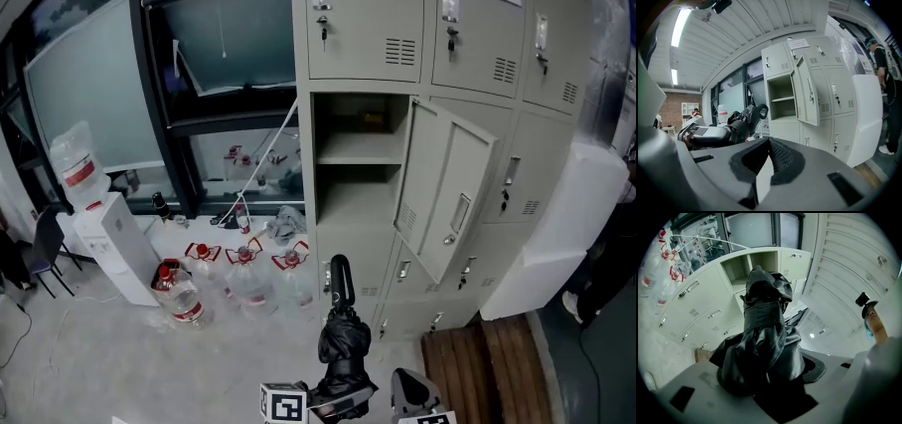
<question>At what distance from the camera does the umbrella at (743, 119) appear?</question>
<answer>158 millimeters</answer>
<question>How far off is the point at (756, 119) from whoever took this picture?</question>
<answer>190 millimeters</answer>
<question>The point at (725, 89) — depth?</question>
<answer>2185 millimeters</answer>
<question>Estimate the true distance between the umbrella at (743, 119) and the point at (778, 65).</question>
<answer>642 millimeters</answer>
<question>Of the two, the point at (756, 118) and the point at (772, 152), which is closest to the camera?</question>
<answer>the point at (772, 152)</answer>
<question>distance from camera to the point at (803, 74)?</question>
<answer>353 millimeters</answer>
